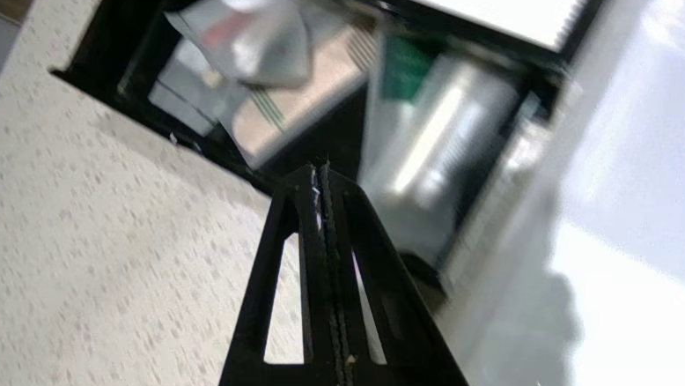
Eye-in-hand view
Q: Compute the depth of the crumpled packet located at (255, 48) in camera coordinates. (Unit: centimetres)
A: 24.9
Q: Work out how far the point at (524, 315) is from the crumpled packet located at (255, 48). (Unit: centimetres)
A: 16.9
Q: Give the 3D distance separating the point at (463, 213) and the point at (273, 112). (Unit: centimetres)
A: 10.1
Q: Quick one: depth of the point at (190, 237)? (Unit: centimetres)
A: 29.5
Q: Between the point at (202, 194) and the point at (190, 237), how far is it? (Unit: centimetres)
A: 2.4
